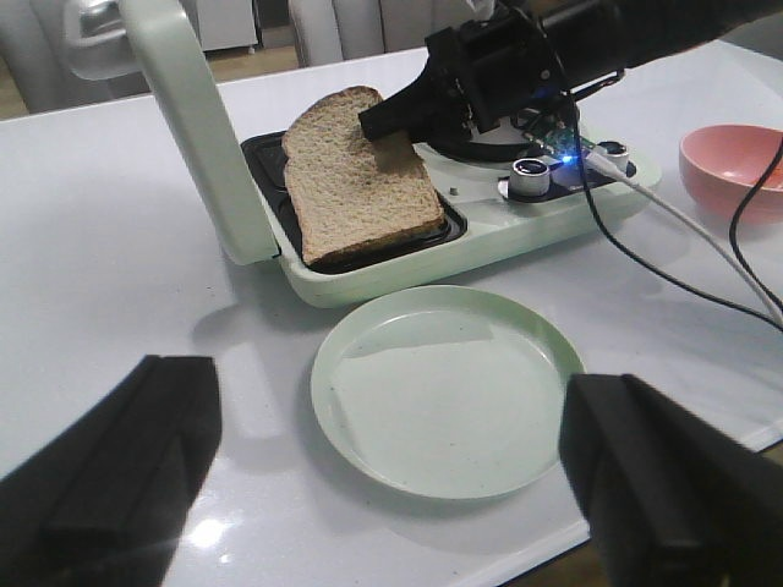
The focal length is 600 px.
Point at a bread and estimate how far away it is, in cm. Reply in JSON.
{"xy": [362, 195], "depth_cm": 45.2}
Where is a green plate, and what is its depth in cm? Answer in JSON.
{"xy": [438, 382], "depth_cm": 41.9}
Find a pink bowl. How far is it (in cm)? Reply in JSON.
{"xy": [724, 158], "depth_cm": 61.1}
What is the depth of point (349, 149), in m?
0.47
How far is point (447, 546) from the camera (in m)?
0.33
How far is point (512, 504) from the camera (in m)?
0.35
